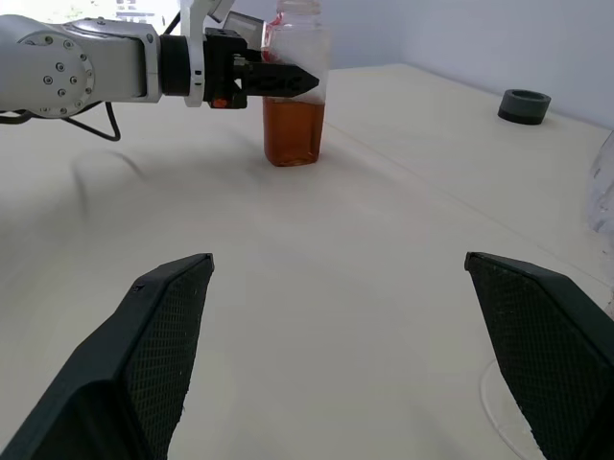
1. Does the drink near (293, 129) fall at a range of less than 0.6 m from the camera? Answer yes or no.
Yes
2. Please identify which of pixel (75, 297) and pixel (197, 197) is nearest the camera.
Pixel (75, 297)
3. What's the depth of pixel (440, 425) in this frame?
0.173 m
4. Can you tell how far pixel (285, 442) is from the camera?
0.162 m
5. Give the depth of pixel (174, 272) relative to the camera.
0.082 m
